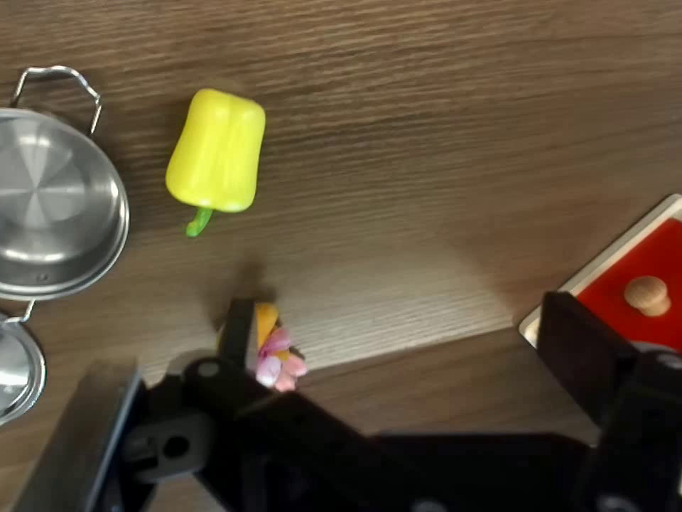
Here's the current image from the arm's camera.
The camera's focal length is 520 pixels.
Between the spot at pixel column 317, row 72 and the spot at pixel column 611, row 245, the more distant from the lens is the spot at pixel column 611, row 245.
The direct distance between the spot at pixel column 413, row 222 and the spot at pixel column 611, row 245 works out to 6.2 in.
The spot at pixel column 413, row 222 is farther from the camera than the spot at pixel column 234, row 116 by 4.0 in.
